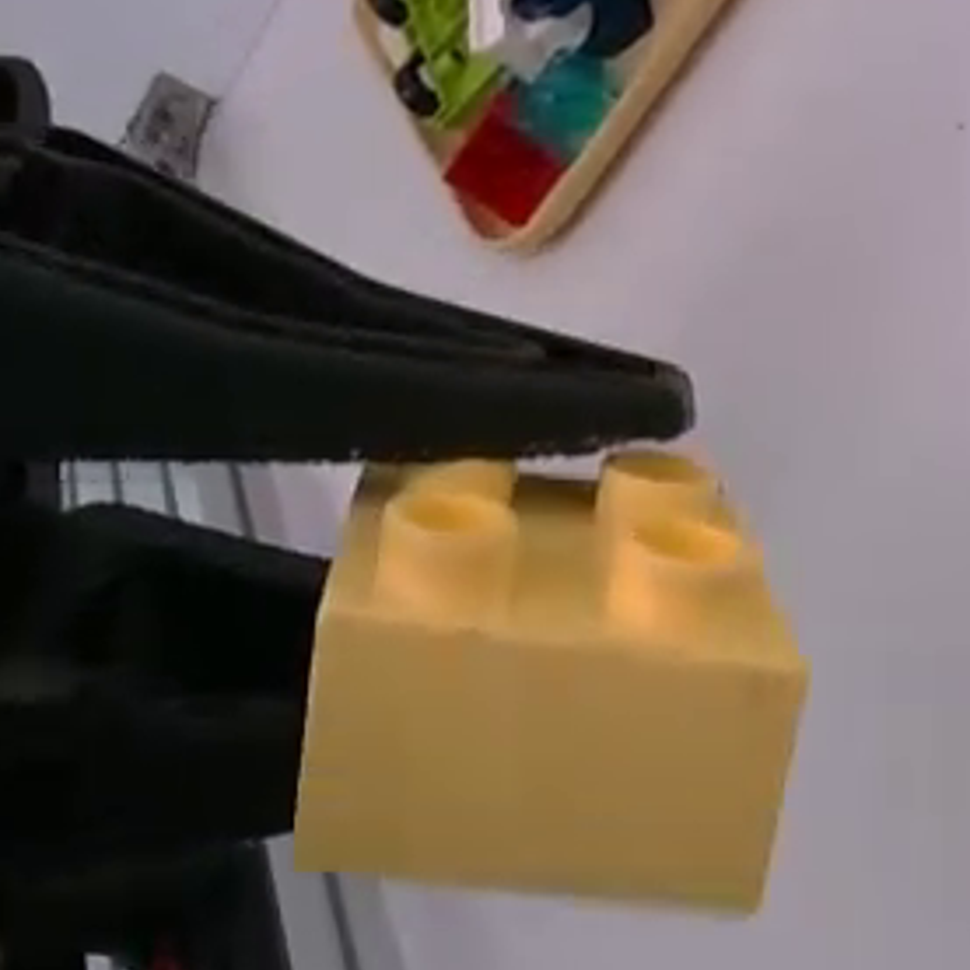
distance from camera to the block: 9.2 cm
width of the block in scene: 3.3 cm
